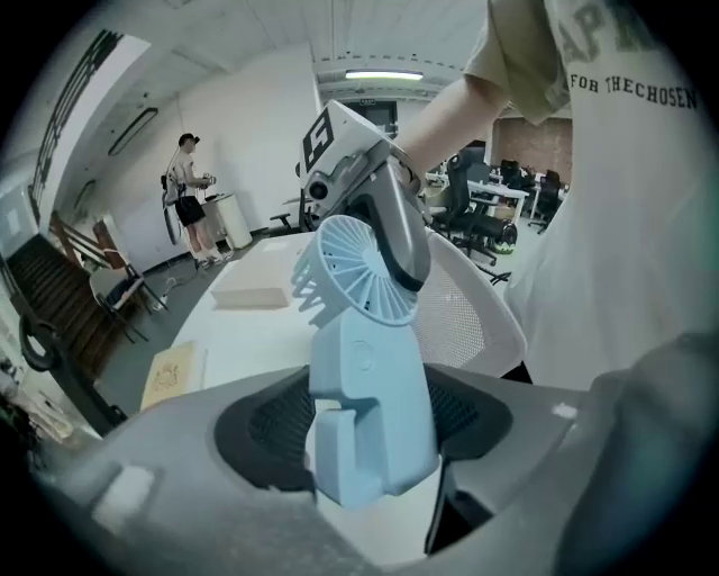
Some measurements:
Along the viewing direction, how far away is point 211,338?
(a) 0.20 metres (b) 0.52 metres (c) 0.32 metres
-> c
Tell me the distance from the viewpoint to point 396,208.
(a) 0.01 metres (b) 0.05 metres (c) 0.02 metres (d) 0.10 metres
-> d
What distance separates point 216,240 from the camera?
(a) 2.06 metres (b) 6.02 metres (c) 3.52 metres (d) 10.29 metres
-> a
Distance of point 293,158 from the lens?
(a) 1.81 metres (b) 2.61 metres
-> a
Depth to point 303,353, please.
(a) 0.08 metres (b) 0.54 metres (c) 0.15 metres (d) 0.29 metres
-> d
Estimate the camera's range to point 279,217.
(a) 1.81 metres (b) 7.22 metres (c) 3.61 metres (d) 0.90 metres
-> a
